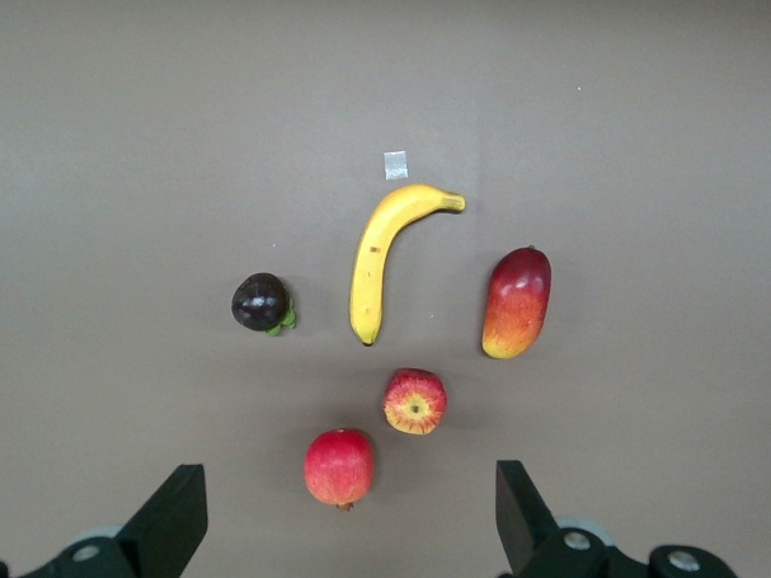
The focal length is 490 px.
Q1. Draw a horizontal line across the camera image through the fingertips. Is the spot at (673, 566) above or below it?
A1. The spot at (673, 566) appears below the fingertips in the camera image.

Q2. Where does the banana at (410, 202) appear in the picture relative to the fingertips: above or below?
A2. The banana at (410, 202) appears above the fingertips in the picture.

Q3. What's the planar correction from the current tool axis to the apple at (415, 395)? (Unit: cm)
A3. It's 4.1 centimeters right and 7.8 centimeters down in the gripper's frame.

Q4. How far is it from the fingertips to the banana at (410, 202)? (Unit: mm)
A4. I'd put it at 385 millimeters.

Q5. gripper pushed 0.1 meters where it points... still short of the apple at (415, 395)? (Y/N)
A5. Y.

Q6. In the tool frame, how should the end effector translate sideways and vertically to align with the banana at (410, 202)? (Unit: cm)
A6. It's 3.7 centimeters right and 12.0 centimeters up.

